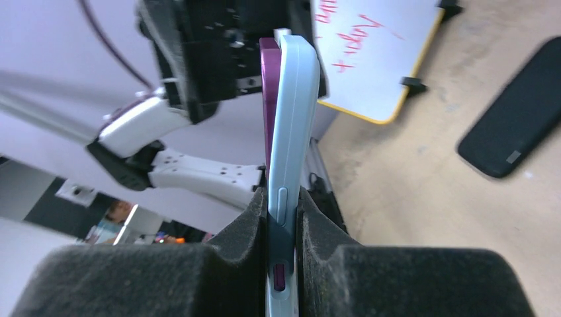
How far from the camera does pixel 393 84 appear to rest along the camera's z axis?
18.95 inches

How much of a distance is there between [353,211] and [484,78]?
0.275 metres

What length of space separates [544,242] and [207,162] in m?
0.468

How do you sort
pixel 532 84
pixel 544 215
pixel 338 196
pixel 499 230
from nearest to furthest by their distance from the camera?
pixel 544 215 → pixel 499 230 → pixel 532 84 → pixel 338 196

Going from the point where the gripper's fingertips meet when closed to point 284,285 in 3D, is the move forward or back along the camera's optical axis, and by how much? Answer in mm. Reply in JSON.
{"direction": "back", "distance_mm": 36}

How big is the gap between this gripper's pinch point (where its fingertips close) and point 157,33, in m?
0.143

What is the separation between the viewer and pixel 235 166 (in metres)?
0.528

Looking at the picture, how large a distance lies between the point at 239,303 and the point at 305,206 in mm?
58

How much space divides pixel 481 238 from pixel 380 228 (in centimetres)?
15.2

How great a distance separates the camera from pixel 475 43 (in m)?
0.413

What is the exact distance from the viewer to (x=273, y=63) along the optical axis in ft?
0.330

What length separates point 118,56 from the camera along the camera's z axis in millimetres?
682

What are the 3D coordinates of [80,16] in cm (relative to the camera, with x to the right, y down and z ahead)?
(-45.6, -32.7, 63.0)

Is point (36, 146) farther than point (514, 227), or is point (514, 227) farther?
point (36, 146)

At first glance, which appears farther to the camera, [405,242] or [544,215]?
[405,242]

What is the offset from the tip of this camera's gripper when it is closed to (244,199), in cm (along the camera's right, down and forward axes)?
(-7.3, 5.0, 37.1)

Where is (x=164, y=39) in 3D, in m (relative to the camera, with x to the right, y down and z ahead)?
(-0.082, -0.084, 0.193)

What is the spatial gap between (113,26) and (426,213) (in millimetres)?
739

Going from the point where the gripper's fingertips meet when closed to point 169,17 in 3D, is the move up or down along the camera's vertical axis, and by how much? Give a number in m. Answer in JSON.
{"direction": "up", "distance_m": 0.117}

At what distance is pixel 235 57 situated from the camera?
240 millimetres

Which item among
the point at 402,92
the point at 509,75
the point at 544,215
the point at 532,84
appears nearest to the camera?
the point at 544,215

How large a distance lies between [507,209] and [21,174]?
3253mm

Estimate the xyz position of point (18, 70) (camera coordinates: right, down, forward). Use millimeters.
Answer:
(-650, -225, 692)

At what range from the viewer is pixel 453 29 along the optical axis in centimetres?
47.1

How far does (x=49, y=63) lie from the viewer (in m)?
0.685

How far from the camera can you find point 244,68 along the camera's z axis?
0.246 metres

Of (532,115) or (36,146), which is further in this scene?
(36,146)
